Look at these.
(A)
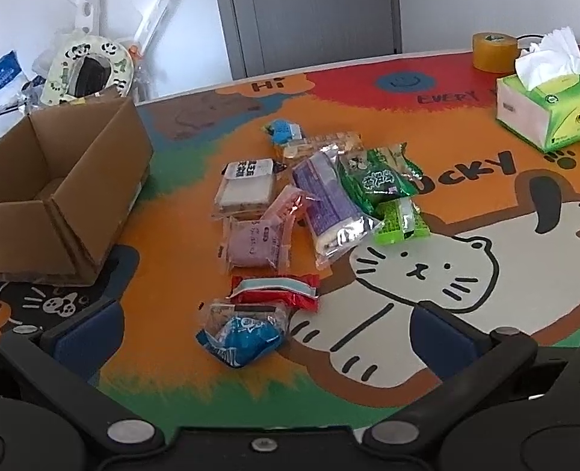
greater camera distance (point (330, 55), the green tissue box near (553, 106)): Point (330, 55).
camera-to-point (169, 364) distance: 31.5 cm.
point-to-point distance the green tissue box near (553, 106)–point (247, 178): 34.4 cm.
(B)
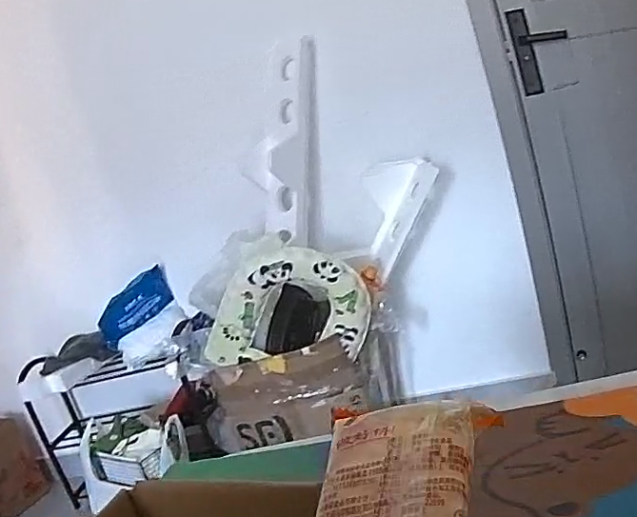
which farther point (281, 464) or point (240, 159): Point (240, 159).
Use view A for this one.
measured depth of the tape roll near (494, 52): 63.7 cm.
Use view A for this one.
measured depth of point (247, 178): 44.2 cm.
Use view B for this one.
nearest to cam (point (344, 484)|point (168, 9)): Point (344, 484).
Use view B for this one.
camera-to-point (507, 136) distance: 184.0 cm.
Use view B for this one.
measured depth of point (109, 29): 200.2 cm.
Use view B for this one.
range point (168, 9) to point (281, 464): 170.1 cm.
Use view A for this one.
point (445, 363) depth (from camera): 11.0 cm.
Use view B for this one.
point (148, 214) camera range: 212.1 cm.
